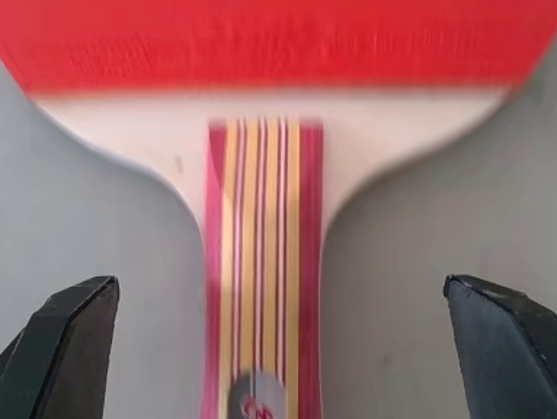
What's the front-to-back distance from the point at (297, 298) to the point at (13, 154), relative to the camera? Answer: 3.0 centimetres.
What's the z-distance of the paddle located at (281, 45) from the camera? Answer: 12.4 centimetres.
What's the depth of the point at (166, 117) in this frame? Answer: 12.2 centimetres.
